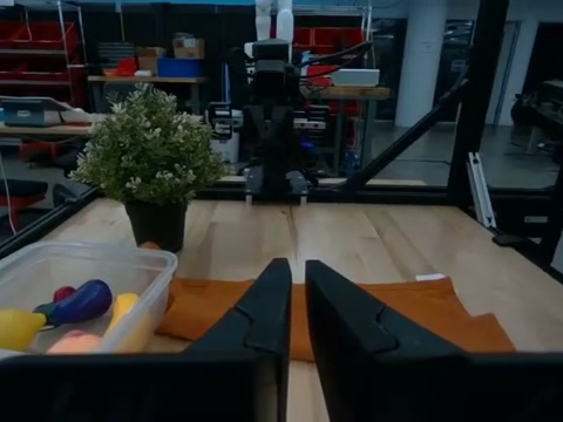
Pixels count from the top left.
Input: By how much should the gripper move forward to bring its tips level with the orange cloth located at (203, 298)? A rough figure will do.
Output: roughly 248 mm
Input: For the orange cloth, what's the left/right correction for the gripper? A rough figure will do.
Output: 75 mm left
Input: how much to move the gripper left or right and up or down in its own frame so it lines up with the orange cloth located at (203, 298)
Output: 75 mm left; 162 mm down
